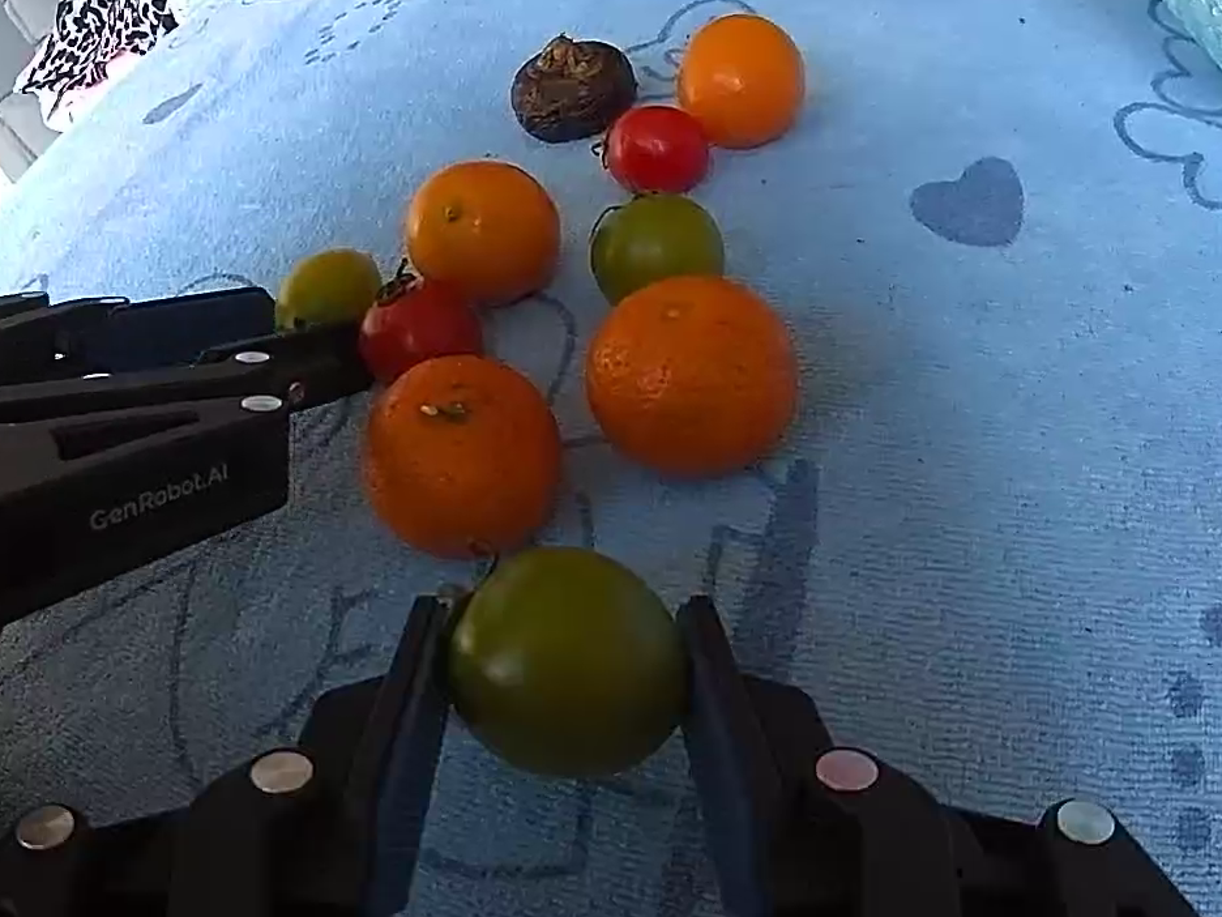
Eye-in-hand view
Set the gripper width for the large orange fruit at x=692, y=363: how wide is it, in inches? 1.5 inches
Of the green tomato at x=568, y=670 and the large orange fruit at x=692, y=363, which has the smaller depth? The green tomato
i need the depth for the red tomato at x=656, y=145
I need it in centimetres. 20.1 centimetres
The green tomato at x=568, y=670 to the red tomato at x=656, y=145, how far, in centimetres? 14.7 centimetres
